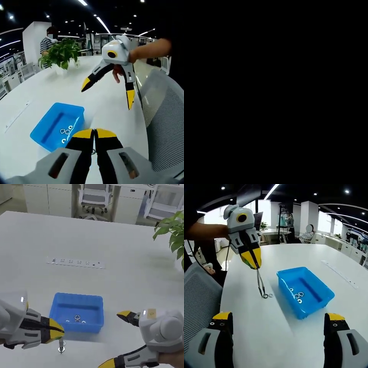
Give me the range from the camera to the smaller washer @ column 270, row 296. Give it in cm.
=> around 25.6 centimeters
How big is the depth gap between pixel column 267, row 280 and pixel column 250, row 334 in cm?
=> around 16.8 centimeters
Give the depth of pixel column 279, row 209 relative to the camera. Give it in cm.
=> around 145.8 centimeters
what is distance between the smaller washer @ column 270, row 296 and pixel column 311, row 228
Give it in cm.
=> around 239.3 centimeters
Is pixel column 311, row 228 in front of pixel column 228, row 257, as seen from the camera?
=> yep
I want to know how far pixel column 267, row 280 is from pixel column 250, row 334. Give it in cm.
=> around 21.0 centimeters
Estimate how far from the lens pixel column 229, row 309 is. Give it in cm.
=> around 20.6 centimeters
